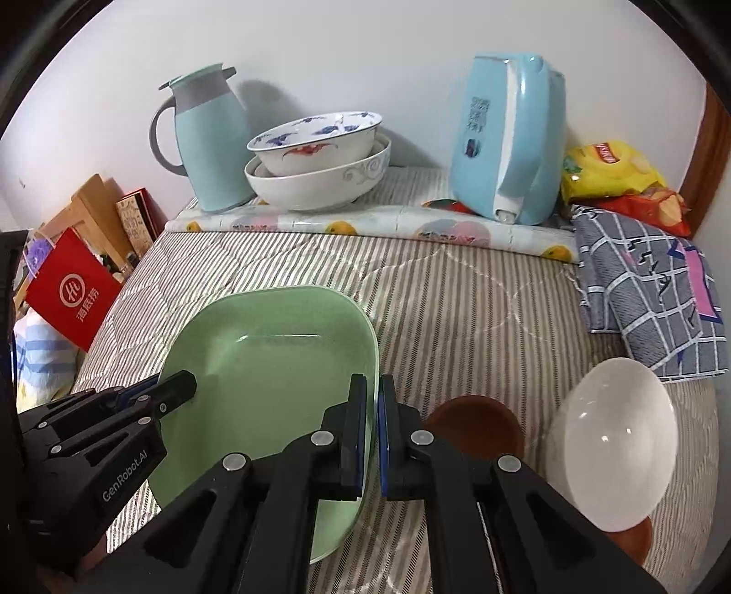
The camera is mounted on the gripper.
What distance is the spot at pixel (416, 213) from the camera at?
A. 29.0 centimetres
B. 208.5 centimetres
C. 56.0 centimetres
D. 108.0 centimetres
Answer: A.
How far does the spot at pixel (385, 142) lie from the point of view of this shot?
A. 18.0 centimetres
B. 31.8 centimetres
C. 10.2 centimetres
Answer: B.
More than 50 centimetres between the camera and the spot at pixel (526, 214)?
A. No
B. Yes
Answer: A.
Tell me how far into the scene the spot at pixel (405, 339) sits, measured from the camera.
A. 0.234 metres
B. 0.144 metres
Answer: A.
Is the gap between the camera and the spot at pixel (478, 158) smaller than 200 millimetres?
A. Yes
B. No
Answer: B.
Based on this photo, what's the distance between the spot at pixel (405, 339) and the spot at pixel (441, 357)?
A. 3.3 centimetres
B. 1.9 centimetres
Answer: A.
